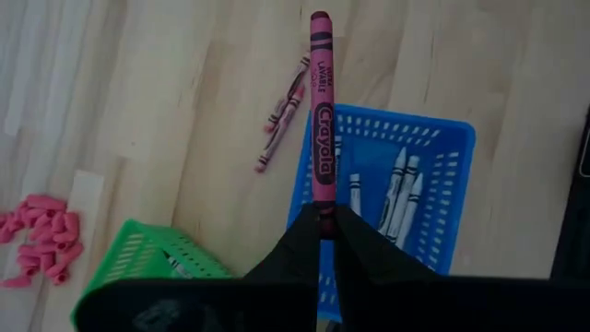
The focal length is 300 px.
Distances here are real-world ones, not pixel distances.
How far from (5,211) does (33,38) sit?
21.0 centimetres

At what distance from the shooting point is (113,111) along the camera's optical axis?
326mm

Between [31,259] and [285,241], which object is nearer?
[285,241]

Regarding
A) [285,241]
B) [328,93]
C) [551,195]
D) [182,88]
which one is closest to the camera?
[285,241]

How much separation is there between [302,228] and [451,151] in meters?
0.174

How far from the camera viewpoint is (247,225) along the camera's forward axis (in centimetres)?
28.8

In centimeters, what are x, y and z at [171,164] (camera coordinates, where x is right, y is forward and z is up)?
(-13.1, 30.9, 0.4)

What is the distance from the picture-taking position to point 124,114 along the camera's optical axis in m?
0.323

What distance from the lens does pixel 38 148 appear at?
1.137 feet

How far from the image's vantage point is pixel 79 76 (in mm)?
338

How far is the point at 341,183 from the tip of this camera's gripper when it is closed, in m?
0.162

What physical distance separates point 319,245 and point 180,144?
269 millimetres

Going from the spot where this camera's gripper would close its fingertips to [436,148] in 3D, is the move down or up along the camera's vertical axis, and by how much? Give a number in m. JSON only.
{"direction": "up", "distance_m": 0.035}

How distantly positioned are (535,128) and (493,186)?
5.7 cm

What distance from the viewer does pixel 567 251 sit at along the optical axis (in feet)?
0.761

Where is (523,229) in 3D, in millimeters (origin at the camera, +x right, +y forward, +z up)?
(183, 239, -49)

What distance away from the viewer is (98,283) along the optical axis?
0.848 feet

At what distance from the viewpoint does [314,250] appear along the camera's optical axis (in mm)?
70

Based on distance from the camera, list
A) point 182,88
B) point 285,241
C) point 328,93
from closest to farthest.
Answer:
point 285,241
point 328,93
point 182,88

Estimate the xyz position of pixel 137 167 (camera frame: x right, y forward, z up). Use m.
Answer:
(-0.170, 0.317, 0.002)

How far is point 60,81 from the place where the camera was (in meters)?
0.344

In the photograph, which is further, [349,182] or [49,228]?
[49,228]

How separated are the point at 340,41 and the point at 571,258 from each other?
260 mm

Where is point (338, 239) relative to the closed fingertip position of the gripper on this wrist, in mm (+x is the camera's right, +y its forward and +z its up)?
(2, -25, -1)

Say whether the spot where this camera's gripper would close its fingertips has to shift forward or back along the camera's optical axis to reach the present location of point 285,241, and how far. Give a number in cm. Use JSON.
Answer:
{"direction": "back", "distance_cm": 3.4}

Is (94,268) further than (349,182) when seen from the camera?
Yes

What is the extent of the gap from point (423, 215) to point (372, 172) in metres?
0.054
